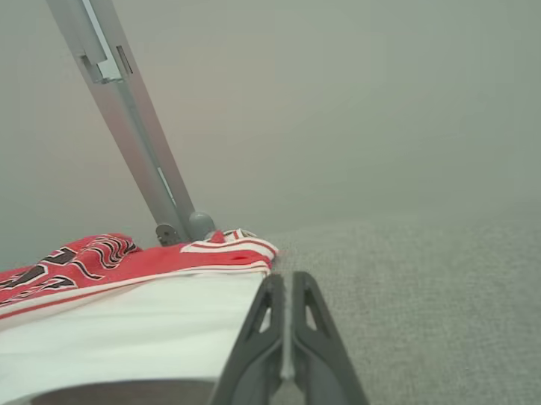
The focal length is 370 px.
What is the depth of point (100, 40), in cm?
48.5
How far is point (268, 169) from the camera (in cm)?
59.0
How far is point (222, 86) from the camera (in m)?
0.514
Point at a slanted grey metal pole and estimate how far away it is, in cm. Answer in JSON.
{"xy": [125, 114], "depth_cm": 54.3}
